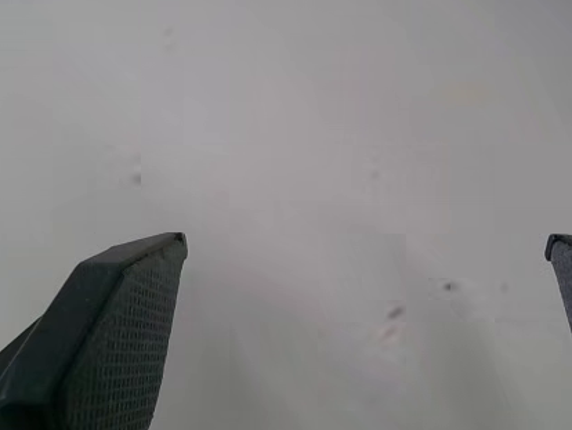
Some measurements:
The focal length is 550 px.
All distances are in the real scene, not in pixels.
The distance separating the spot at pixel (10, 400) and the spot at pixel (354, 349) is roughly 0.090 meters.
A string stretched from the spot at pixel (326, 339) to the spot at pixel (304, 331) would measure 0.006 meters.
distance from the spot at pixel (336, 296) to the spot at pixel (440, 270) is roughly 0.033 meters
In camera coordinates, the spot at pixel (326, 339) has a depth of 0.136 meters.
The distance from the camera to the spot at pixel (346, 340) is 0.137 meters.
Judging by eye, the spot at pixel (440, 270) is 0.154 meters from the camera.
